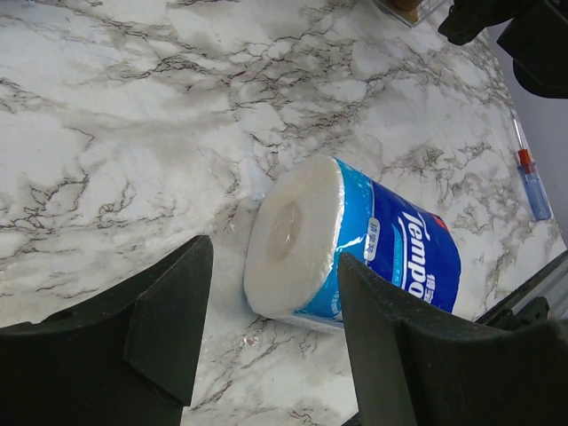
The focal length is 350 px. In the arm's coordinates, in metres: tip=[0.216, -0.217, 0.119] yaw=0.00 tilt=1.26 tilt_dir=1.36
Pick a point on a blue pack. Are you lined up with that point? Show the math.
Blue pack: at (403, 241)
Where the gripper would land if lowered vertically: (190, 287)
Offset right in the picture ≈ 0.089 m
Offset up in the picture ≈ 0.021 m
Picture right, in the arm's axes = (cos(yaw), sin(yaw)) = (cos(0.00), sin(0.00)) = (1.000, 0.000)
Picture up, in the arm's axes = (-sin(yaw), cos(yaw)) = (0.000, 1.000)
Move = offset right × picture right + offset up × picture up = 0.089 × (1.000, 0.000) + 0.021 × (0.000, 1.000) = (0.089, 0.021) m
New position = tip + move = (0.216, -0.217) + (0.089, 0.021) = (0.305, -0.196) m
Distance to move = √(0.089² + 0.021²) = 0.091 m
Lined up (within 0.02 m)? 0.091 ≥ 0.02, so no
